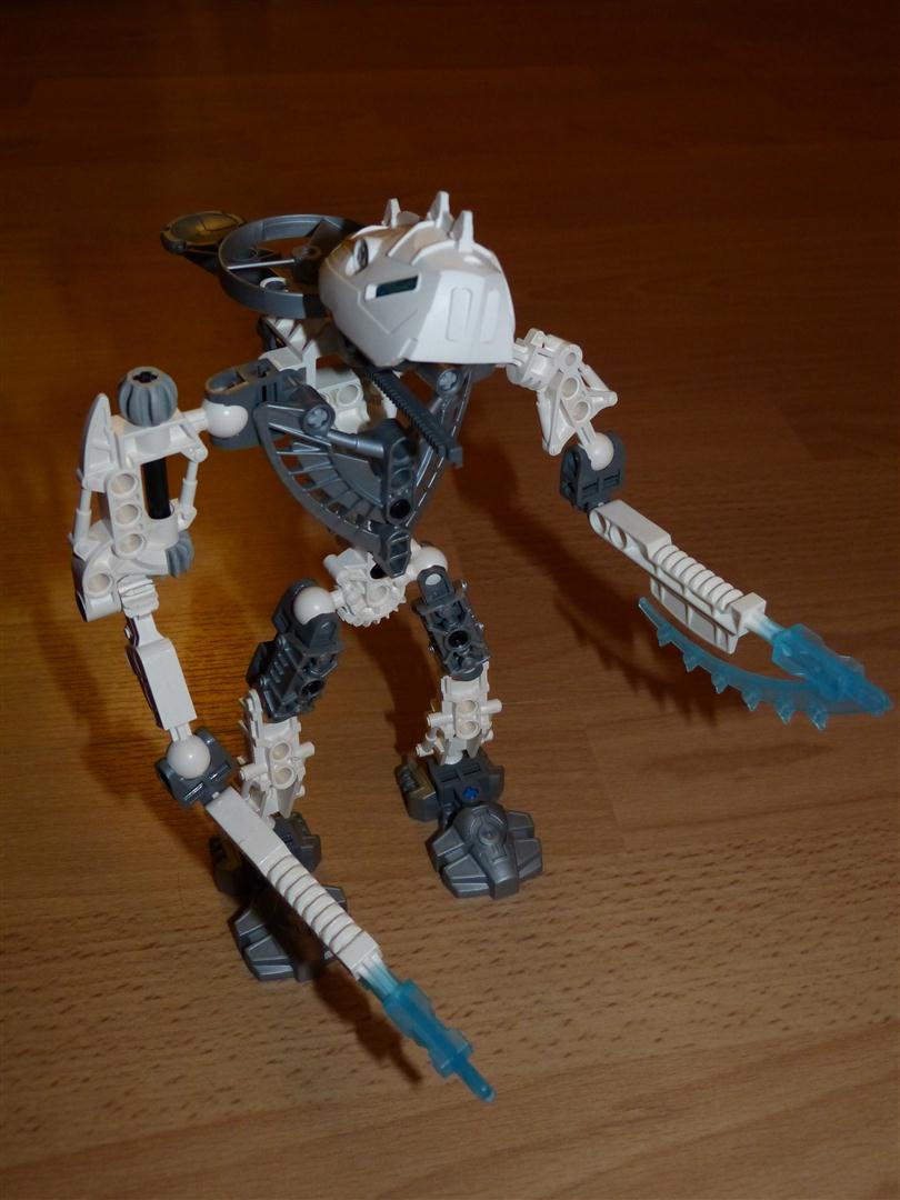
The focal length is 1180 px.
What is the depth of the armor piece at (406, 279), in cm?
26.0
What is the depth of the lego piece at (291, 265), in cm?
31.6
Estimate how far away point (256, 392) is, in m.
0.287
